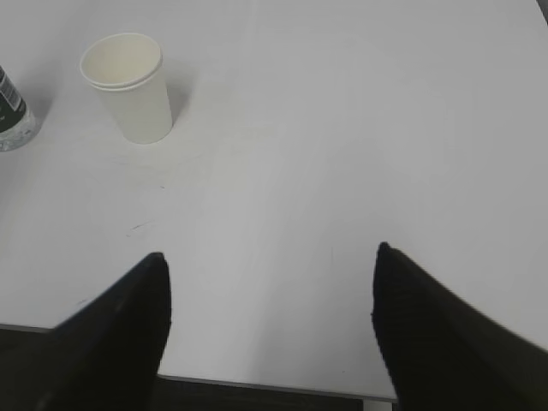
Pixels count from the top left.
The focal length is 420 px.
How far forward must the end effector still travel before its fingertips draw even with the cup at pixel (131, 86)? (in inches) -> 10.7 inches
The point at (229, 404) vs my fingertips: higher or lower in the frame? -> lower
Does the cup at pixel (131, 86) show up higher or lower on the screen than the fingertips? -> higher
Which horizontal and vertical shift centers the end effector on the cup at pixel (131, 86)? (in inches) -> 4.5 inches to the left and 0.2 inches up
